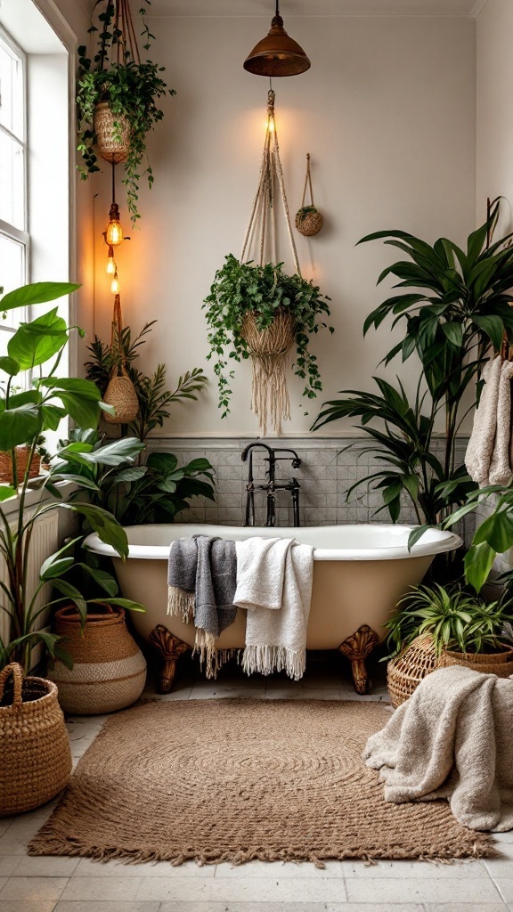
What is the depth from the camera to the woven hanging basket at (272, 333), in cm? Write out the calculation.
Opposite edges: (241, 333), (294, 333)
Physical size across the line of sight ≈ 26.7 cm
Size in pixels = 294 - 241 = 53 px
Focal length ≈ 830 px
Distance = focal length × physical size / size in pixels = 830 × 26.7 / 53 = 418.1 cm
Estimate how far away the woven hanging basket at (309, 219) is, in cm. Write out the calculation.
Opposite edges: (309, 205), (309, 237)
Physical size across the line of sight ≈ 16.2 cm
Size in pixels = 237 - 205 = 32 px
Distance = focal length × physical size / size in pixels = 830 × 16.2 / 32 = 420.2 cm
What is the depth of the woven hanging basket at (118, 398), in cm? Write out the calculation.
Opposite edges: (123, 372), (123, 424)
Physical size across the line of sight ≈ 25.9 cm
Size in pixels = 424 - 372 = 52 px
Distance = focal length × physical size / size in pixels = 830 × 25.9 / 52 = 413.4 cm
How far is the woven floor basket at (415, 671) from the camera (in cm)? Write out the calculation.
Opposite edges: (435, 642), (387, 689)
Physical size across the line of sight ≈ 25.6 cm
Size in pixels = √((435 - 387)² + (689 - 642)²) = 67 px
Distance = focal length × physical size / size in pixels = 830 × 25.6 / 67 = 317.1 cm
